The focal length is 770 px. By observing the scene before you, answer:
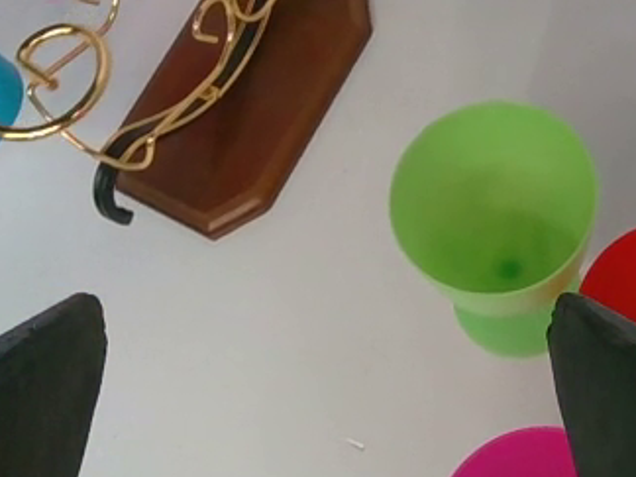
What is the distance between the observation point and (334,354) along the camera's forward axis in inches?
18.81

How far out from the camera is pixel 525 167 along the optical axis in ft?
1.130

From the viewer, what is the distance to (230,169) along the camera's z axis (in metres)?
0.525

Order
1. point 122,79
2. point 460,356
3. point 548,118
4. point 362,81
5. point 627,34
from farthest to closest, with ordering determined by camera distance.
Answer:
point 122,79 → point 362,81 → point 627,34 → point 460,356 → point 548,118

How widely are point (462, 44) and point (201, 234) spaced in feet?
0.731

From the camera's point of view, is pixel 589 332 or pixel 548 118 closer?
pixel 589 332

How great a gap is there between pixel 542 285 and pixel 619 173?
20.9 cm

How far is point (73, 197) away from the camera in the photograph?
574 mm

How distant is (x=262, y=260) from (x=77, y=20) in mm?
279

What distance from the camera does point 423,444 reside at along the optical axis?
1.461 ft

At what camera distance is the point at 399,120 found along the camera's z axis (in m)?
0.518

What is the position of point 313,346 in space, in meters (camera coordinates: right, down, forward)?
(-0.003, 0.067, 0.484)

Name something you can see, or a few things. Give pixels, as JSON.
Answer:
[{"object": "green wine glass", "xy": [495, 211]}]

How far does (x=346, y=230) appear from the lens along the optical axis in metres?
0.503

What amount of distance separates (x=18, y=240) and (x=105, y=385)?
14.0 cm

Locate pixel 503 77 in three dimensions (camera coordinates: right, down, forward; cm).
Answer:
(12.4, -10.7, 50.6)

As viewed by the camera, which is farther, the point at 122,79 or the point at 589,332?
the point at 122,79

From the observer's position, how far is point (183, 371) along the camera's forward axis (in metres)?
0.503
